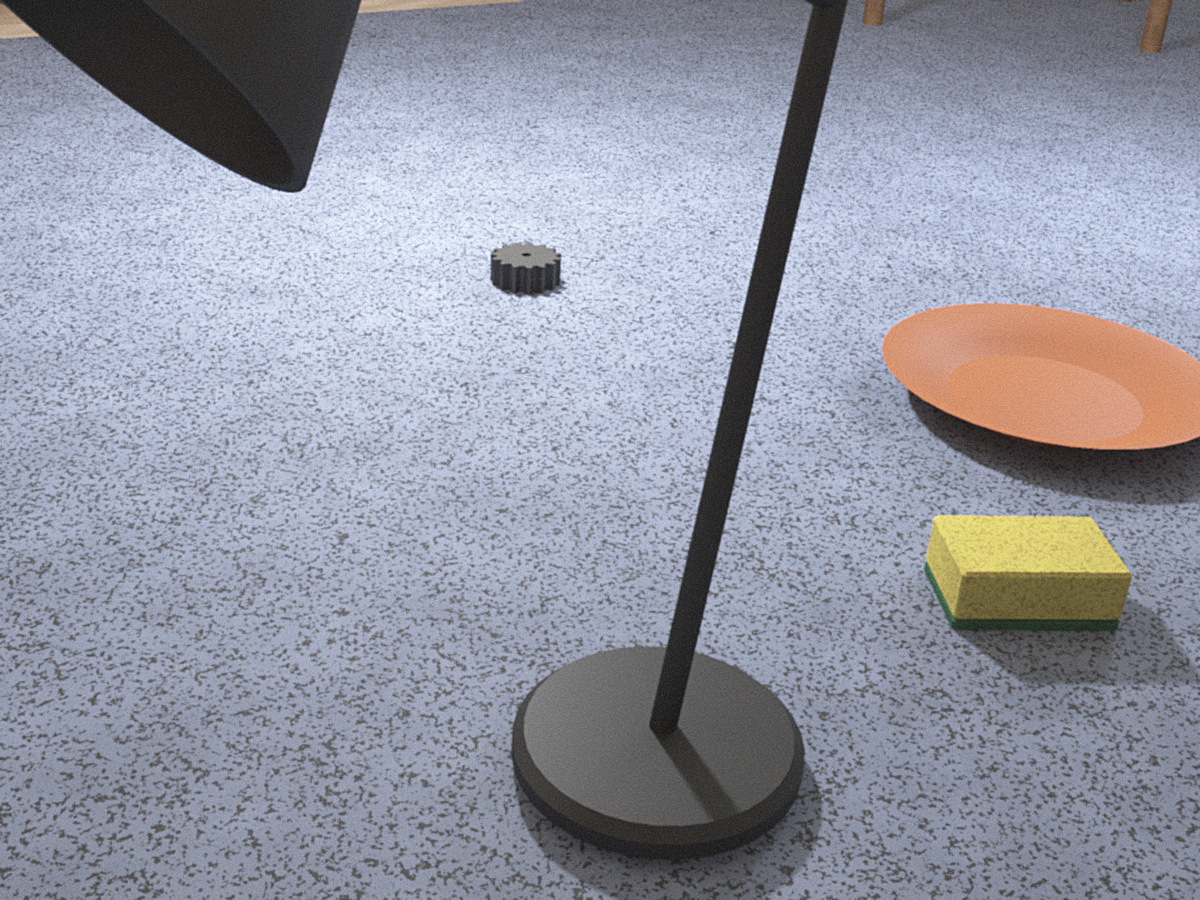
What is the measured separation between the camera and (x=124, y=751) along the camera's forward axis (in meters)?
0.583

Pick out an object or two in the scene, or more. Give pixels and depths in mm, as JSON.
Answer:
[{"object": "gear", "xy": [525, 268], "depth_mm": 1032}]

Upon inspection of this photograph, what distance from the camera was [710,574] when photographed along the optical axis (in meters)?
0.558

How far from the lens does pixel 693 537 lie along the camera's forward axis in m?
0.554

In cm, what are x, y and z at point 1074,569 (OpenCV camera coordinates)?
(23.3, 5.9, 67.9)

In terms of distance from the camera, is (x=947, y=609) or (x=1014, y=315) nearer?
(x=947, y=609)

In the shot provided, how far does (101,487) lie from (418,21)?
122.7cm

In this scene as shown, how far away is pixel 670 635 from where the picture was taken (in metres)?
0.570

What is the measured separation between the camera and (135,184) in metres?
1.214

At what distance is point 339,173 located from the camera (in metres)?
1.269

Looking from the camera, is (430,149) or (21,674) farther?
(430,149)

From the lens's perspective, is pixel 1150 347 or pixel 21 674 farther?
pixel 1150 347

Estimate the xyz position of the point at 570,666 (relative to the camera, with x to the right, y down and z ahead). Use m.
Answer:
(-0.013, 0.097, 0.619)

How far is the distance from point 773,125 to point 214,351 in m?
0.765

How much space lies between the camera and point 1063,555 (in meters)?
0.690

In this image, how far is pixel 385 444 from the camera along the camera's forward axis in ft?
2.712

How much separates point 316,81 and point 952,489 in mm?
596
